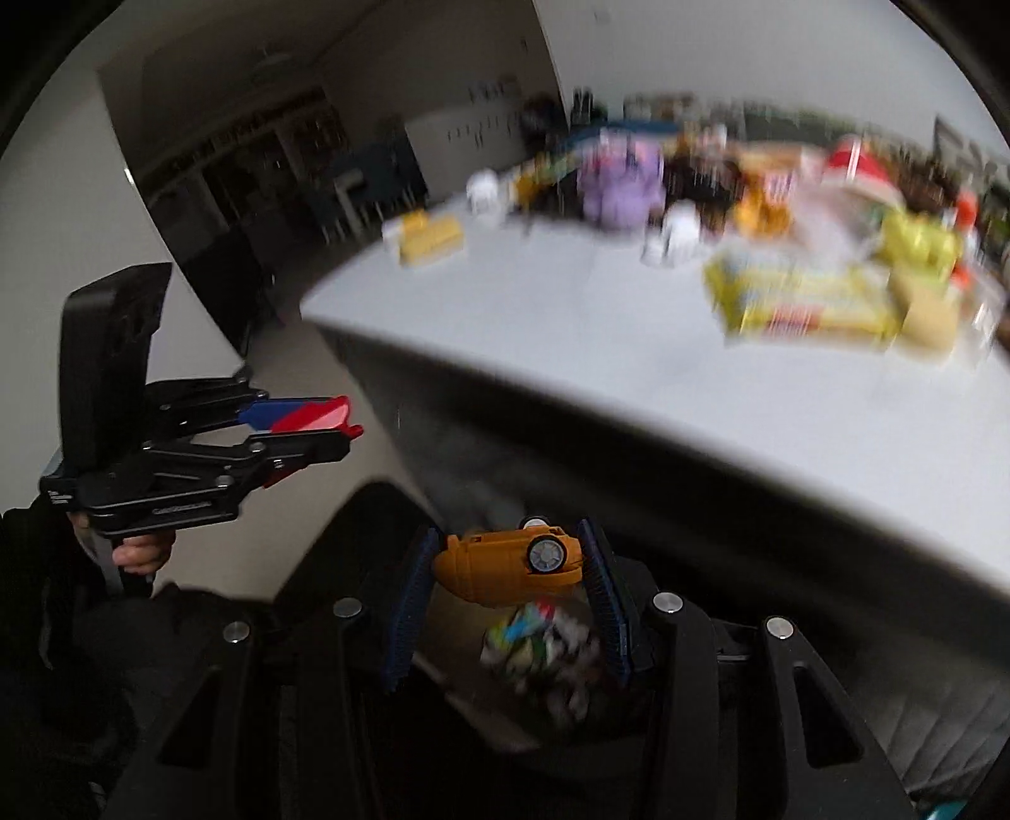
<question>wondering how long the orange toy car is
Report lengths in cm.</question>
<answer>approx. 4.3 cm</answer>
